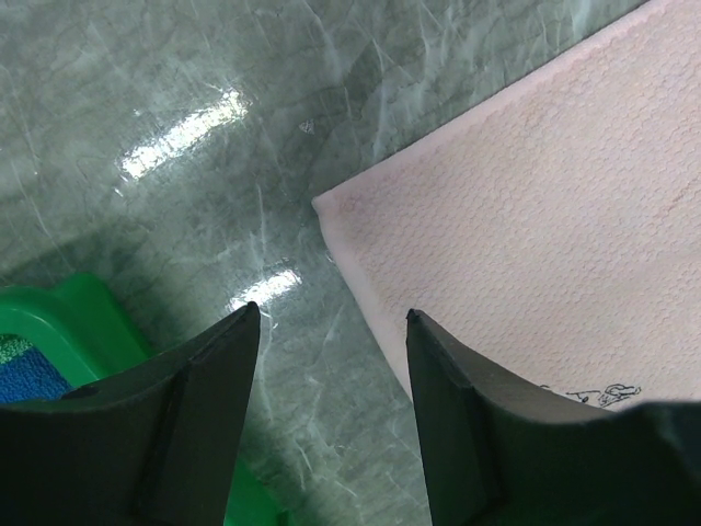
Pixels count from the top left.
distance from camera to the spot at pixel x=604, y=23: 18.6 cm
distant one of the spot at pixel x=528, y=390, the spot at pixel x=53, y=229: the spot at pixel x=53, y=229
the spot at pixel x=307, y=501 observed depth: 26.4 cm
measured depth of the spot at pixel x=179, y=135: 17.6 cm
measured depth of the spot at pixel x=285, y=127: 18.1 cm
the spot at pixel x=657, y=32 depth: 18.9 cm
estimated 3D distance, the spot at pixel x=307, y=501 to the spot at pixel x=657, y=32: 30.8 cm
